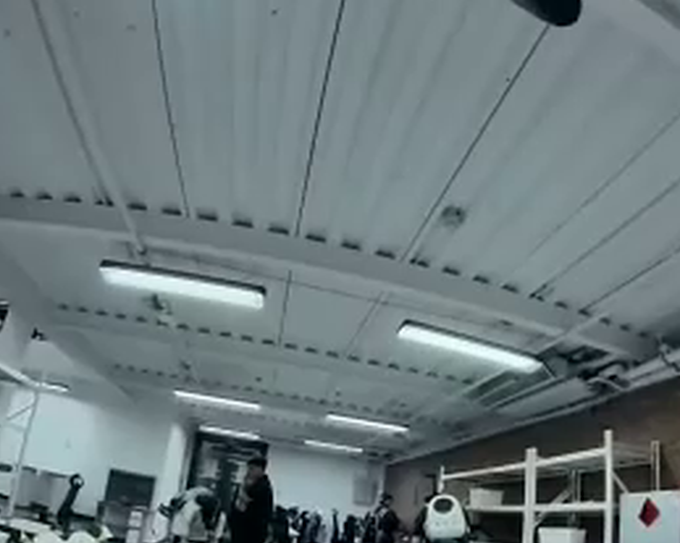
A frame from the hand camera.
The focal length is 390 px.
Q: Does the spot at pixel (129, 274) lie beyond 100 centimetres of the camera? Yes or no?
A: yes
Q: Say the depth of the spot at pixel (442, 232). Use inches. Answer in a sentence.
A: Along the camera's viewing axis, the spot at pixel (442, 232) is 102 inches out.
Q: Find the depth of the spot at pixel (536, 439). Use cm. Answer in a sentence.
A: The distance from the camera to the spot at pixel (536, 439) is 424 centimetres.
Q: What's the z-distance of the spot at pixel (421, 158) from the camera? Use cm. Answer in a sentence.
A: The z-distance from the camera to the spot at pixel (421, 158) is 215 centimetres.
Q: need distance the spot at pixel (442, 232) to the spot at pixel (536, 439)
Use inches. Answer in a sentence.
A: The spot at pixel (442, 232) and the spot at pixel (536, 439) are 130 inches apart.
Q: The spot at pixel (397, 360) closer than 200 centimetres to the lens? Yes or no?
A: no
